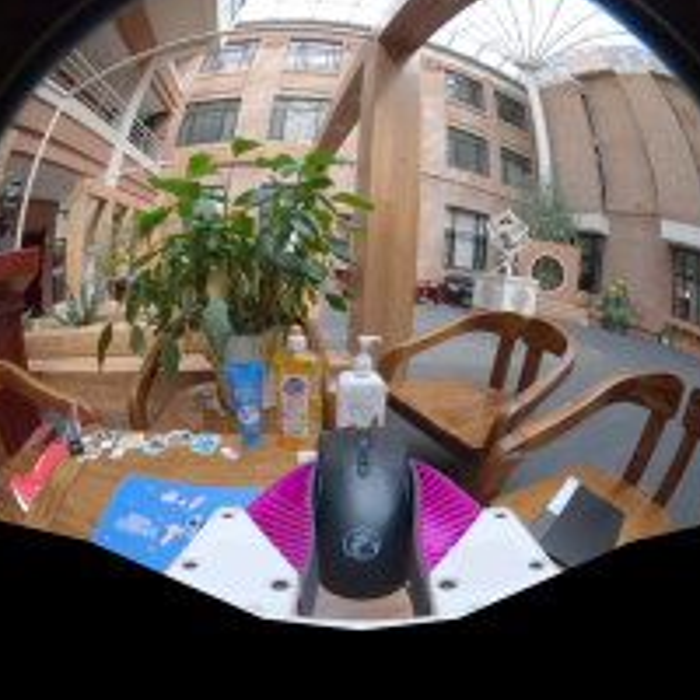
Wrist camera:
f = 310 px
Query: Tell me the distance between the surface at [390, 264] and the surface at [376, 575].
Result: Around 160 cm, point to point.
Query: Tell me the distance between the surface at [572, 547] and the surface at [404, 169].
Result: Around 176 cm, point to point.
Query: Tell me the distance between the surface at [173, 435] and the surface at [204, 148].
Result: Around 500 cm, point to point.
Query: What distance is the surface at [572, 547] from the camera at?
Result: 39 cm.
